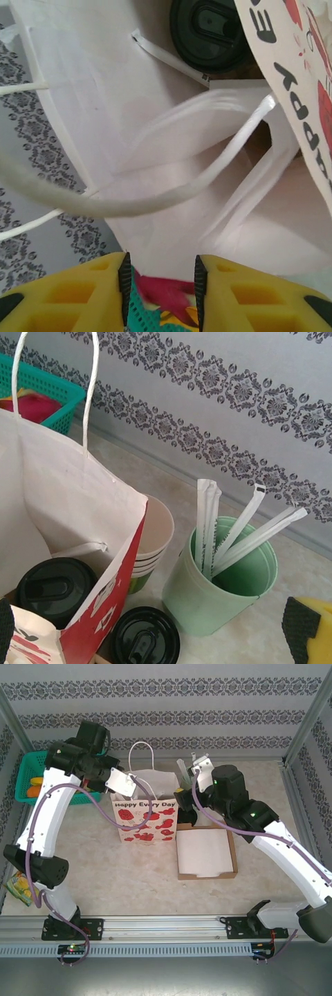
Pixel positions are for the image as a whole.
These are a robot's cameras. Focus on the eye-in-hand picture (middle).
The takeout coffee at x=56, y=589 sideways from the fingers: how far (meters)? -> It's 0.095 m left.
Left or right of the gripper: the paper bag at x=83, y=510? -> Easy: left.
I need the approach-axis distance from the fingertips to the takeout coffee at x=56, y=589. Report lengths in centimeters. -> About 15.7 cm.
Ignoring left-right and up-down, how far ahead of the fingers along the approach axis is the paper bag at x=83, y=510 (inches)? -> About 7.4 in along the axis.
